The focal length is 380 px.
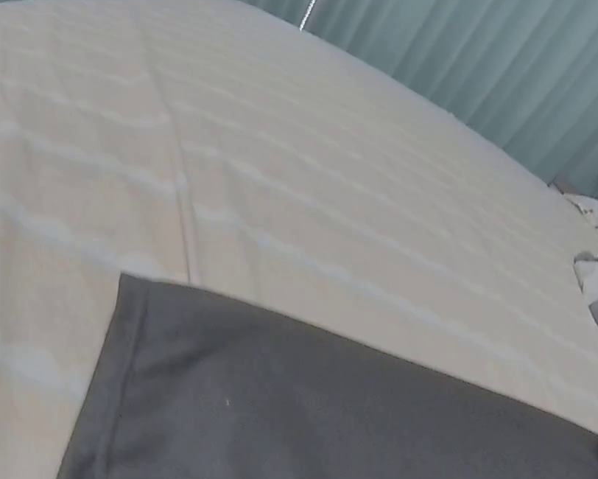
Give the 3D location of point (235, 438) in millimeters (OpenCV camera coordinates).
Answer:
(-27, 83, 145)

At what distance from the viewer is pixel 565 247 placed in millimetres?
759

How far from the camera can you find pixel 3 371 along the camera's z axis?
12.2 cm

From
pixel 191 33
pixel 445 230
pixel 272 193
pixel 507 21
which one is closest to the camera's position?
pixel 272 193

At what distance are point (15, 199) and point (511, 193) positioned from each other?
0.883m

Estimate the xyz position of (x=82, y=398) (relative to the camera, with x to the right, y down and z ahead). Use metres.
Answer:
(-0.089, 0.062, 0.132)

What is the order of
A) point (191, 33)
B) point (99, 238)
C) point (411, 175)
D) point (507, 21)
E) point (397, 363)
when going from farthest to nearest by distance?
point (507, 21) → point (191, 33) → point (411, 175) → point (397, 363) → point (99, 238)

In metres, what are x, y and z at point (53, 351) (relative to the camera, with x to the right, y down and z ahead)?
(-0.106, 0.044, 0.140)

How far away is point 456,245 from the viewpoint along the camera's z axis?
1.392 feet

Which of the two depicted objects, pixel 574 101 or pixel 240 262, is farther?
pixel 574 101

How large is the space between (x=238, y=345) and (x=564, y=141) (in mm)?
1929

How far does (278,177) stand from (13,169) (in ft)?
0.680

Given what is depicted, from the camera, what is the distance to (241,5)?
1.090 metres

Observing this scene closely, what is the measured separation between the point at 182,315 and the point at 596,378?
0.498m

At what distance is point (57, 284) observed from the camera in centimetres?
16.5

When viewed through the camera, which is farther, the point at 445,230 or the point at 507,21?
the point at 507,21

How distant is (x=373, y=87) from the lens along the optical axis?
878 mm

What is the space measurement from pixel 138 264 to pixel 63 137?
5.36 inches

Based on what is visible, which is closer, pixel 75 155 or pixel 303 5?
pixel 75 155

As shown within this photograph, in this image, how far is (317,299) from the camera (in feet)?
0.802

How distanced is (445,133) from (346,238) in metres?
0.692

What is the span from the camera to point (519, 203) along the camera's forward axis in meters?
0.792

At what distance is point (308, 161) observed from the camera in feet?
1.297
